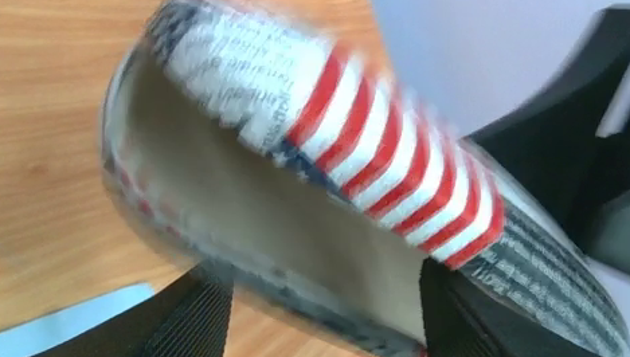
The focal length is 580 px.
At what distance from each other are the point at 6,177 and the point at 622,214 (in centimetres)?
24.1

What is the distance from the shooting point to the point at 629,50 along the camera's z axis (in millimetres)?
218

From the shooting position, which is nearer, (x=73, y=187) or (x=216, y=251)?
(x=216, y=251)

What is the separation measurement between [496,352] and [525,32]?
546 mm

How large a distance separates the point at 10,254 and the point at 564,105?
232mm

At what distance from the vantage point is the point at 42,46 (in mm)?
287

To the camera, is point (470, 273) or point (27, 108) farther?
point (27, 108)

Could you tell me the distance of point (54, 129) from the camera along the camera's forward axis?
0.920ft

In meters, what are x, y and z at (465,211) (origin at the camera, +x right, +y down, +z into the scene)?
(0.030, 0.007, 0.116)

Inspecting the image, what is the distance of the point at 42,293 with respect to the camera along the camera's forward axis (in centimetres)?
25.6

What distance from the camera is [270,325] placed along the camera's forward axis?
36.7cm

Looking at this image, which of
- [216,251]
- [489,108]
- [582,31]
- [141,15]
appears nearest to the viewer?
[216,251]

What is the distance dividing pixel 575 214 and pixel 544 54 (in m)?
0.392

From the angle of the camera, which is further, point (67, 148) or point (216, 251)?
point (67, 148)

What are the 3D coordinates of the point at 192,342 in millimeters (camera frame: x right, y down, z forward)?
(-22, 30, 106)

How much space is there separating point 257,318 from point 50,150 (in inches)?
6.22

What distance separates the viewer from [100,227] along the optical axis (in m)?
0.287

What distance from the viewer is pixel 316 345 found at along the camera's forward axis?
39.9cm

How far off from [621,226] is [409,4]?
0.525 meters

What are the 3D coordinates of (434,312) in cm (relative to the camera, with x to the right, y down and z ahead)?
(2.6, 2.9, 12.5)

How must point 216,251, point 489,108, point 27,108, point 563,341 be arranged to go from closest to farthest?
1. point 563,341
2. point 216,251
3. point 27,108
4. point 489,108

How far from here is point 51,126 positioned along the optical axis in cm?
28.0

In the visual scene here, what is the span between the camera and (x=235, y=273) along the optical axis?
0.378 ft
